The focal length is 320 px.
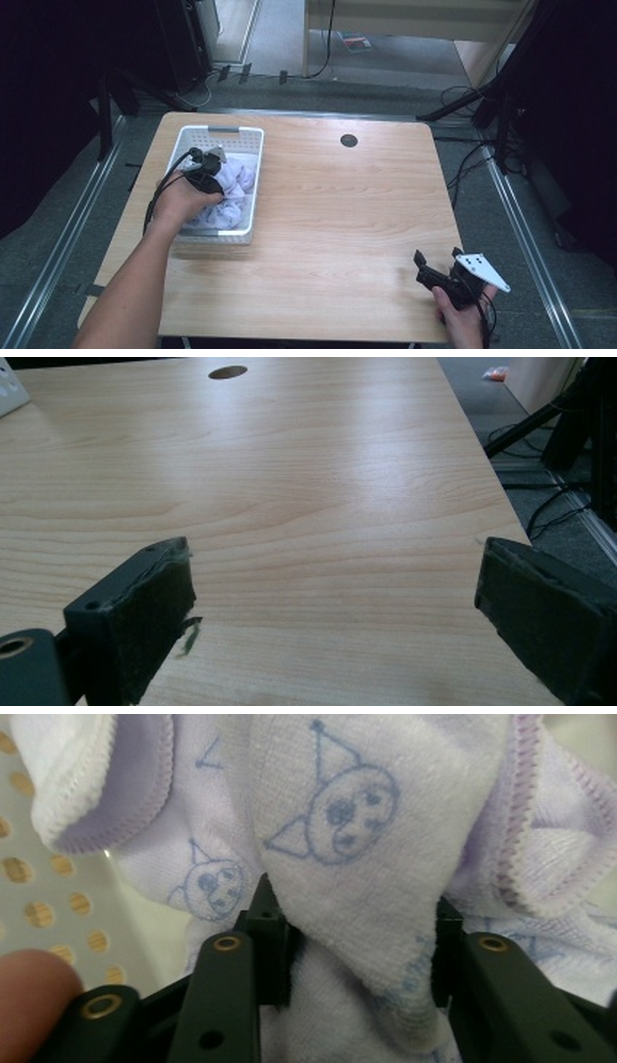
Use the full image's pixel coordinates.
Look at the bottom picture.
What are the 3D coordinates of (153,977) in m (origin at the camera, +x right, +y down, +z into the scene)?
(-0.068, 0.039, 0.138)

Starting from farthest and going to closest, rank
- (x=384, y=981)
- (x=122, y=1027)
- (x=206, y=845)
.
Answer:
(x=206, y=845), (x=384, y=981), (x=122, y=1027)

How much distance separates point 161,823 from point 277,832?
59 millimetres

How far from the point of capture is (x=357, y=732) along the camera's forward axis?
0.213 feet

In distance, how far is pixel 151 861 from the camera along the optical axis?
0.362 ft

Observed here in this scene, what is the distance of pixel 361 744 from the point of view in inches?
2.58

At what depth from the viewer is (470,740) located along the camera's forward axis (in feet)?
0.227

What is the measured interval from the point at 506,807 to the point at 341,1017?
6.9cm

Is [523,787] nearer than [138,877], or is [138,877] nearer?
[523,787]

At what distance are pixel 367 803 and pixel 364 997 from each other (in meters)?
0.048

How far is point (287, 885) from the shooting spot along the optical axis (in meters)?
0.077

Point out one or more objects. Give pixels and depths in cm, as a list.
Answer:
- pale lilac cloth [342, 807]: 6.9 cm

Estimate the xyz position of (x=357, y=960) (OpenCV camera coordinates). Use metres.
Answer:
(0.012, 0.017, 0.075)

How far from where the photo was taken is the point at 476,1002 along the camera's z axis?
6.5 cm

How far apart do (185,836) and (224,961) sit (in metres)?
0.060

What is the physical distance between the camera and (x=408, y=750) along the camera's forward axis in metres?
0.065

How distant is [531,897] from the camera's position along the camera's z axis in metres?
0.086
